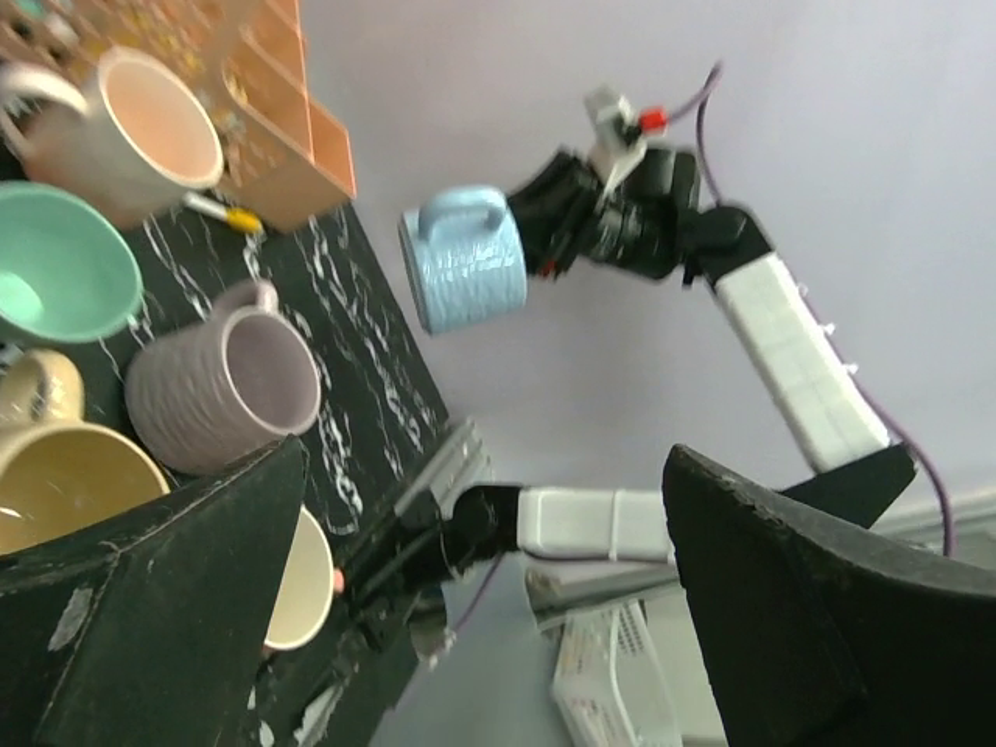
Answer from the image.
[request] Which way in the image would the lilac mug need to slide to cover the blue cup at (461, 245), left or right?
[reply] Right
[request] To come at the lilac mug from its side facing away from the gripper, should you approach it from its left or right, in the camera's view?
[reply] Left
